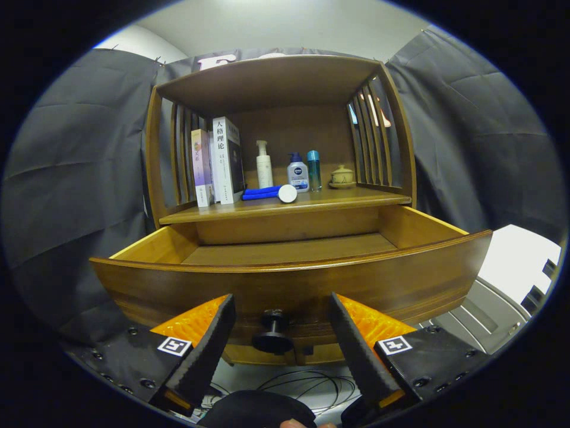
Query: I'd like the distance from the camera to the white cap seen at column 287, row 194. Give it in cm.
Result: 38.2 centimeters
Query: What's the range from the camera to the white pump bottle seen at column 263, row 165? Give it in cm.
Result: 57.7 centimeters
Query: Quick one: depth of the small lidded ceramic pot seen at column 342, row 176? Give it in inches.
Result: 22.8 inches
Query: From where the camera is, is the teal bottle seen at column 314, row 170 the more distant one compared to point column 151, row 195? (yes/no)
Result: yes
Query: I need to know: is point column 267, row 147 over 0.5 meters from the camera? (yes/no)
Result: yes
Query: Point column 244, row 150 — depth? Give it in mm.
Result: 669 millimeters
